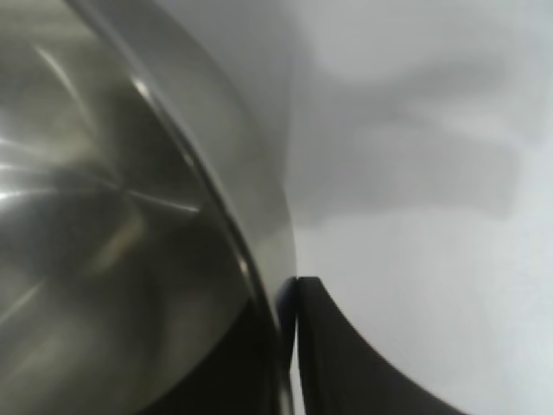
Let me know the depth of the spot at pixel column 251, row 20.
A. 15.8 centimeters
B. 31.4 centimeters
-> A
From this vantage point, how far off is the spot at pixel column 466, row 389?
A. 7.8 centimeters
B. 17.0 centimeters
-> B
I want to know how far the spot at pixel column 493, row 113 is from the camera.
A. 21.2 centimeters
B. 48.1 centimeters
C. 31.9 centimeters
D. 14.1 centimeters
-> D
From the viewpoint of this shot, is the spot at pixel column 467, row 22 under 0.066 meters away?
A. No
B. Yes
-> A
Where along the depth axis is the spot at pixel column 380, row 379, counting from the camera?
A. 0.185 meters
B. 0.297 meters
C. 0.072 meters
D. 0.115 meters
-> C
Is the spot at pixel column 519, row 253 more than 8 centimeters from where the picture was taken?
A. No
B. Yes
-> B
